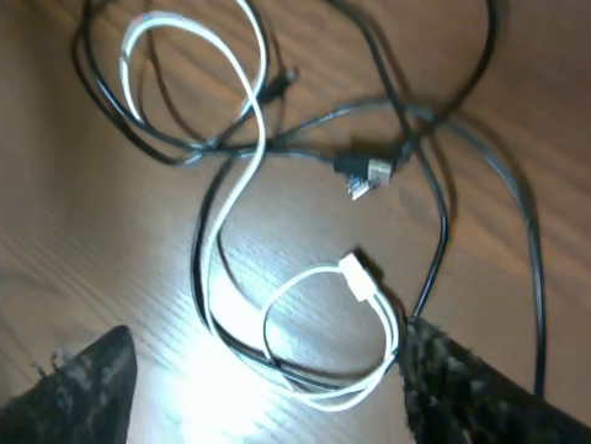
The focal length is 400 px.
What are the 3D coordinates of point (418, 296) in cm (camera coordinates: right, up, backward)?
(7.4, -4.5, -25.2)

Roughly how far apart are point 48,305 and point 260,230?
0.190 m

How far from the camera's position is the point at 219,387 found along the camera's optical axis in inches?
11.11

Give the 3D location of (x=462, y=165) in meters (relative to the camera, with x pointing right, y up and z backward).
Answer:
(0.096, 0.032, -0.240)

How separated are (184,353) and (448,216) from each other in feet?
0.662

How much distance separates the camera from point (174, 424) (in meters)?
0.292

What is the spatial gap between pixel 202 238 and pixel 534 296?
20.6cm

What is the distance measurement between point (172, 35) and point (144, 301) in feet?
0.621

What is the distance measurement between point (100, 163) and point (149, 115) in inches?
2.11

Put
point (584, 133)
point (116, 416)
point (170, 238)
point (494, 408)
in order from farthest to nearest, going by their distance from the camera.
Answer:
point (170, 238), point (584, 133), point (116, 416), point (494, 408)

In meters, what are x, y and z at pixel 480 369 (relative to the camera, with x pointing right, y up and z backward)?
(0.032, -0.026, -0.072)

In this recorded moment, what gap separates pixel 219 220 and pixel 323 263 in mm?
75

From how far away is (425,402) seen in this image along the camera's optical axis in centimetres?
8.8

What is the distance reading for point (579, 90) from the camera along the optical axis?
0.744ft

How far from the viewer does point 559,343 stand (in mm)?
240

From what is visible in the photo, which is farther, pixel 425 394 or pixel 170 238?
pixel 170 238

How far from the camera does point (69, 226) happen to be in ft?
0.959

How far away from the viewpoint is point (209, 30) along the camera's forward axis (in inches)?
10.17

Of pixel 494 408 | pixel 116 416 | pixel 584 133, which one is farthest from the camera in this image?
pixel 584 133

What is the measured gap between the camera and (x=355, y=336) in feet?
0.856

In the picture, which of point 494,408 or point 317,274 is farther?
point 317,274

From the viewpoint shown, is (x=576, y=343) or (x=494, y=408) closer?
(x=494, y=408)

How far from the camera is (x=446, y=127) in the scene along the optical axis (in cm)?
24.0
